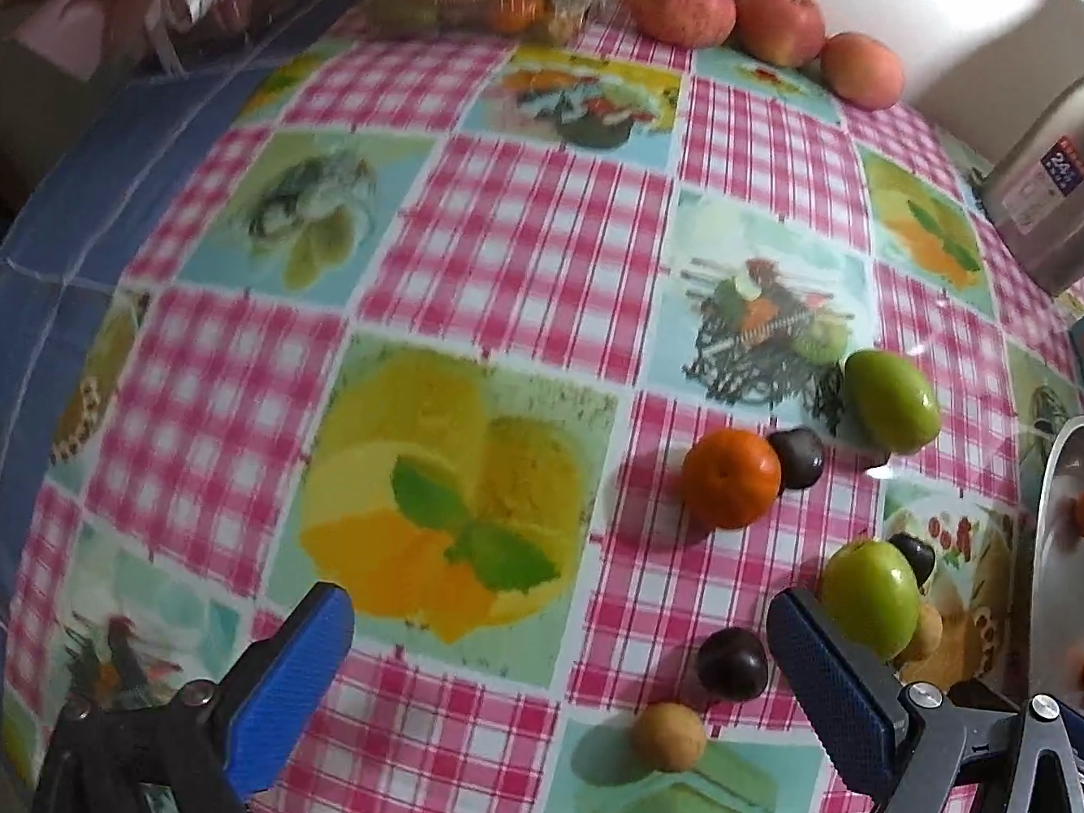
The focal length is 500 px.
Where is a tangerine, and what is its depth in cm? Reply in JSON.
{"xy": [730, 468], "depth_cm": 16.3}
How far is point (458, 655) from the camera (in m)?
0.167
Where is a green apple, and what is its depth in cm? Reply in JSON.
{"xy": [870, 585], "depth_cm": 15.0}
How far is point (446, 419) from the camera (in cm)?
19.1
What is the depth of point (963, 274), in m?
0.242
